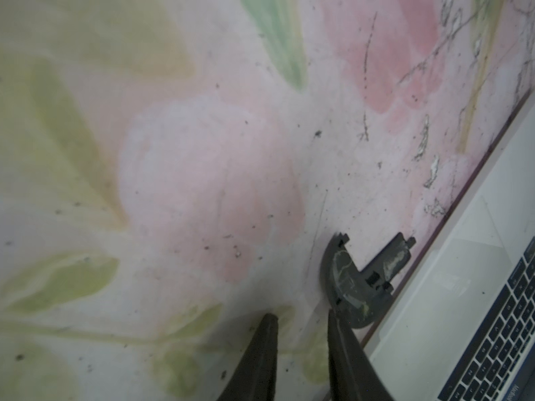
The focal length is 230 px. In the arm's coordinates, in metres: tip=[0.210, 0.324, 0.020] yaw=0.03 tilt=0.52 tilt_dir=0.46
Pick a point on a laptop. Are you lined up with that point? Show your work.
Laptop: pixel (470, 330)
Going straight down, the gripper lands at: (294, 311)
Offset right in the picture ≈ 0.131 m
Offset up in the picture ≈ -0.053 m
Picture right, in the arm's axes = (cos(yaw), sin(yaw)) = (cos(0.03), sin(0.03)) = (1.000, 0.030)
Picture up, in the arm's axes = (-sin(yaw), cos(yaw)) = (-0.030, 1.000)
Move = offset right × picture right + offset up × picture up = 0.131 × (1.000, 0.030) + (-0.053) × (-0.030, 1.000) = (0.133, -0.049) m
New position = tip + move = (0.210, 0.324) + (0.133, -0.049) = (0.343, 0.275) m
Length of the move = √(0.133² + (-0.049)²) = 0.142 m
Lined up (within 0.02 m)? 0.142 ≥ 0.02, so no
